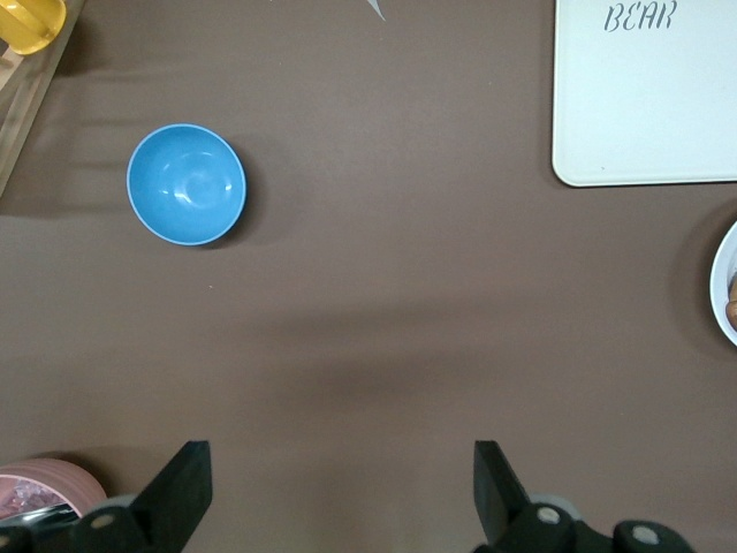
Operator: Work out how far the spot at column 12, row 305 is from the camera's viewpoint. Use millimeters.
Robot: 578 millimeters
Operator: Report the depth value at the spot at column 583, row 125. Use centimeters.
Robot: 53.9 centimeters
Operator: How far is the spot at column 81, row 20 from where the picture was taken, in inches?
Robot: 20.7 inches
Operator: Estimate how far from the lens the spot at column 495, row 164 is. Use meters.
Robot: 0.548 meters
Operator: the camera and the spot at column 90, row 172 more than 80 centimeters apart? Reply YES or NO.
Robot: NO
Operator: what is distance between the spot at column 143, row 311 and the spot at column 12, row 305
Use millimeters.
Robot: 173 millimeters
